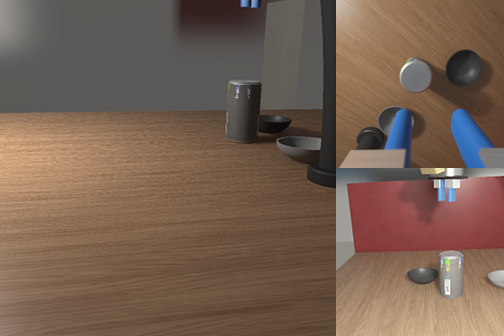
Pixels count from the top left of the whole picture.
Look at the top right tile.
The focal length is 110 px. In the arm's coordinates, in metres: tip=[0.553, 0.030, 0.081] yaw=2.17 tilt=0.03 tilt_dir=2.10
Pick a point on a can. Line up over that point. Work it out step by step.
Can: at (416, 75)
Spot straight below the gripper: (420, 76)
Offset right in the image ≈ -0.009 m
Offset up in the image ≈ 0.000 m
Image right, in the arm's axes = (cos(yaw), sin(yaw)) = (cos(2.17), sin(2.17)) = (-0.564, 0.826)
Image up, in the arm's axes = (-sin(yaw), cos(yaw)) = (-0.826, -0.564)
Move = offset right × image right + offset up × image up = -0.009 × (-0.564, 0.826) + 0.000 × (-0.826, -0.564) = (0.005, -0.007) m
Goal = tip + move = (0.553, 0.030) + (0.005, -0.007) = (0.558, 0.023) m
Length of the move = √(0.005² + (-0.007)²) = 0.009 m
Lined up before the move (within 0.02 m)? 0.009 < 0.02, so yes
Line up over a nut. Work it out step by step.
Nut: at (391, 114)
Spot straight below the gripper: (420, 76)
Offset right in the image ≈ -0.090 m
Offset up in the image ≈ -0.158 m
Image right, in the arm's axes = (cos(yaw), sin(yaw)) = (cos(2.17), sin(2.17)) = (-0.564, 0.826)
Image up, in the arm's axes = (-sin(yaw), cos(yaw)) = (-0.826, -0.564)
Move = offset right × image right + offset up × image up = -0.090 × (-0.564, 0.826) + (-0.158) × (-0.826, -0.564) = (0.181, 0.015) m
Goal = tip + move = (0.553, 0.030) + (0.181, 0.015) = (0.734, 0.045) m
Length of the move = √(0.181² + 0.015²) = 0.182 m
Lined up before the move (within 0.02 m)? 0.182 ≥ 0.02, so no
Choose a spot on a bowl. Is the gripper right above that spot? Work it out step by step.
Bowl: at (463, 67)
Spot straight below the gripper: (420, 76)
Offset right in the image ≈ 0.134 m
Offset up in the image ≈ -0.003 m
Image right, in the arm's axes = (cos(yaw), sin(yaw)) = (cos(2.17), sin(2.17)) = (-0.564, 0.826)
Image up, in the arm's axes = (-sin(yaw), cos(yaw)) = (-0.826, -0.564)
Move = offset right × image right + offset up × image up = 0.134 × (-0.564, 0.826) + (-0.003) × (-0.826, -0.564) = (-0.073, 0.112) m
Goal = tip + move = (0.553, 0.030) + (-0.073, 0.112) = (0.480, 0.142) m
Length of the move = √((-0.073)² + 0.112²) = 0.134 m
Lined up (within 0.02 m)? 0.134 ≥ 0.02, so no
